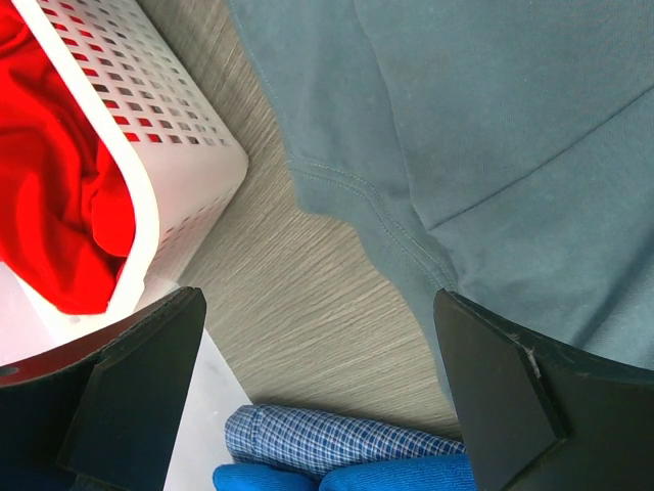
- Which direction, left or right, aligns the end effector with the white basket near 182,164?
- left
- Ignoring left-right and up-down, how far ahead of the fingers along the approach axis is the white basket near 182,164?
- 0.091 m
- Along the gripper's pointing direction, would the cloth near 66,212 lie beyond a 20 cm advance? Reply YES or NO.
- NO
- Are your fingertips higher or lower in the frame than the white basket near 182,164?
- lower
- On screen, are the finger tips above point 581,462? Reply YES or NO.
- YES
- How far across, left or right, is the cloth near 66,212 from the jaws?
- left: 0.163 m
